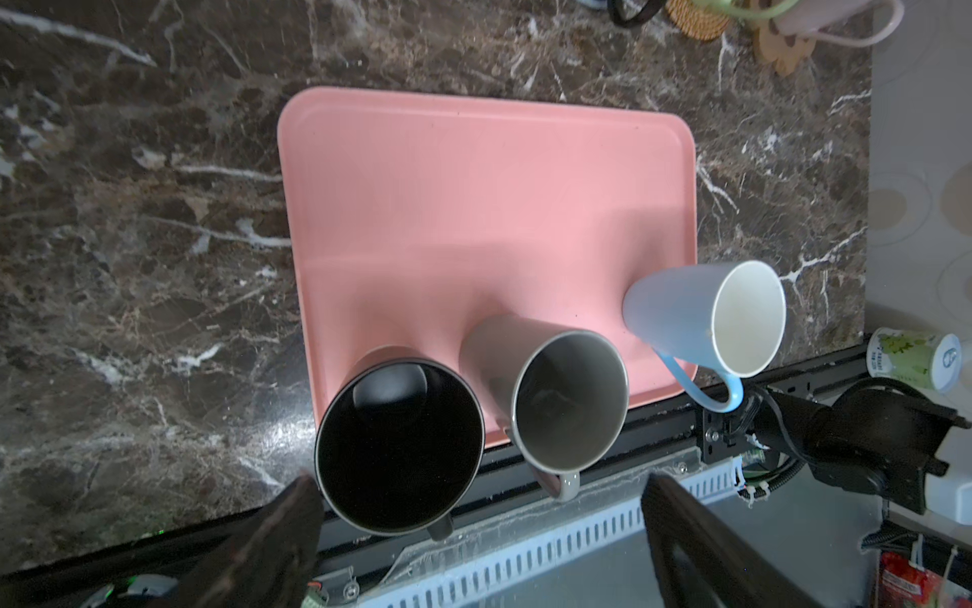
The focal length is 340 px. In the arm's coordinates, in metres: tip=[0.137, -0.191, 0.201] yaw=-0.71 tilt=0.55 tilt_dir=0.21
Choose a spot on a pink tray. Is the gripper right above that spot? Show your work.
Pink tray: at (473, 211)
Going straight down, the gripper lands at: (399, 363)
Offset right in the image ≈ 0.062 m
Offset up in the image ≈ 0.117 m
Image right, in the arm's axes = (cos(yaw), sin(yaw)) = (cos(-0.71), sin(-0.71)) = (0.758, -0.652)
Image up, in the arm's axes = (-sin(yaw), cos(yaw)) = (0.652, 0.758)
Move = offset right × image right + offset up × image up = 0.062 × (0.758, -0.652) + 0.117 × (0.652, 0.758) = (0.123, 0.048) m
Goal = tip + move = (0.137, -0.191) + (0.123, 0.048) = (0.260, -0.143) m
Distance to move = √(0.123² + 0.048²) = 0.132 m
Lined up (within 0.02 m)? 0.132 ≥ 0.02, so no
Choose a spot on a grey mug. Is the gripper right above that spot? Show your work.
Grey mug: at (570, 400)
Going straight down, the gripper lands at: (399, 363)
Offset right in the image ≈ 0.116 m
Offset up in the image ≈ -0.023 m
Image right, in the arm's axes = (cos(yaw), sin(yaw)) = (cos(-0.71), sin(-0.71)) = (0.758, -0.652)
Image up, in the arm's axes = (-sin(yaw), cos(yaw)) = (0.652, 0.758)
Move = offset right × image right + offset up × image up = 0.116 × (0.758, -0.652) + (-0.023) × (0.652, 0.758) = (0.073, -0.093) m
Goal = tip + move = (0.137, -0.191) + (0.073, -0.093) = (0.210, -0.284) m
Distance to move = √(0.073² + (-0.093)²) = 0.118 m
Lined up (within 0.02 m)? 0.118 ≥ 0.02, so no
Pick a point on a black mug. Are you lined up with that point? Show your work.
Black mug: at (400, 448)
Going straight down, the gripper lands at: (399, 363)
Offset right in the image ≈ -0.002 m
Offset up in the image ≈ -0.057 m
Image right, in the arm's axes = (cos(yaw), sin(yaw)) = (cos(-0.71), sin(-0.71)) = (0.758, -0.652)
Image up, in the arm's axes = (-sin(yaw), cos(yaw)) = (0.652, 0.758)
Move = offset right × image right + offset up × image up = -0.002 × (0.758, -0.652) + (-0.057) × (0.652, 0.758) = (-0.039, -0.042) m
Goal = tip + move = (0.137, -0.191) + (-0.039, -0.042) = (0.098, -0.233) m
Distance to move = √((-0.039)² + (-0.042)²) = 0.057 m
Lined up (within 0.02 m)? 0.057 ≥ 0.02, so no
